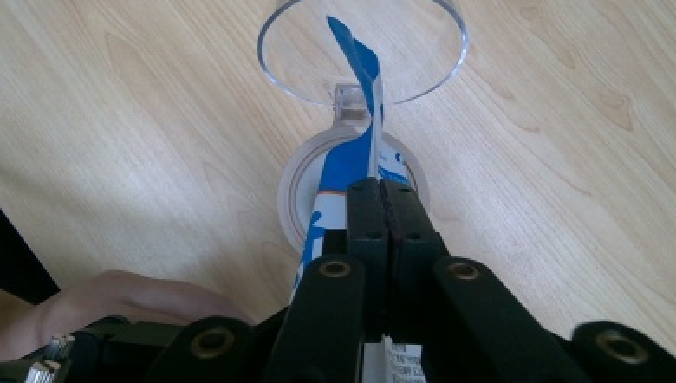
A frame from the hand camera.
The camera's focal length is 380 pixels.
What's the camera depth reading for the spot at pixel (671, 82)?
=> 29.9 centimeters
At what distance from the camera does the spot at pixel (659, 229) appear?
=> 29.0 centimeters
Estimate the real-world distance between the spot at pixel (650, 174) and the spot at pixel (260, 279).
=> 31.7 centimeters
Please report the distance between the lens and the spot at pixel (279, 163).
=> 28.8 centimeters
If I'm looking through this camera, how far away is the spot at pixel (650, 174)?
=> 29.3 centimeters
